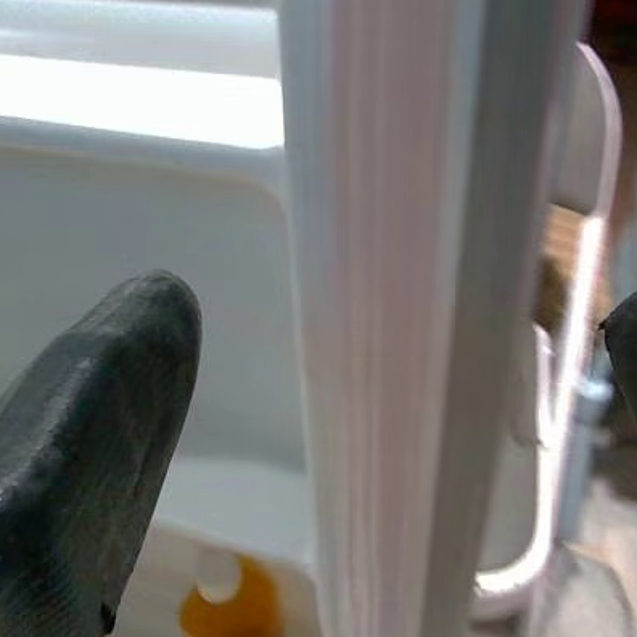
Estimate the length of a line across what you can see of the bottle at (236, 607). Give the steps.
True size ~ 6.6 cm
Opposite edges: (180, 607), (277, 607)
Size in pixels = 277 - 180 = 97 px
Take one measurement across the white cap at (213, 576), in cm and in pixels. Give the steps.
True size ~ 3.0 cm
Opposite edges: (195, 576), (240, 576)
Size in pixels = 240 - 195 = 45 px
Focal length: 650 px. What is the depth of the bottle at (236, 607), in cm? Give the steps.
Distance = focal length * true size / size in pixels = 650 * 6.6 / 97 = 44.2 cm
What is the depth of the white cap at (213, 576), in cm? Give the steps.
Distance = focal length * true size / size in pixels = 650 * 3.0 / 45 = 43.3 cm
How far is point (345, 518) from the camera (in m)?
0.237
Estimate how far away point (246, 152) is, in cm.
16.6
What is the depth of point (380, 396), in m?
0.191
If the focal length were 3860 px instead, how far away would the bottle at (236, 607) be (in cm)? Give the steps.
Distance = focal length * true size / size in pixels = 3860 * 6.6 / 97 = 262.6 cm
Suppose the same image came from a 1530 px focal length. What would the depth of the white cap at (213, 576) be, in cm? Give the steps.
Distance = focal length * true size / size in pixels = 1530 * 3.0 / 45 = 102.0 cm
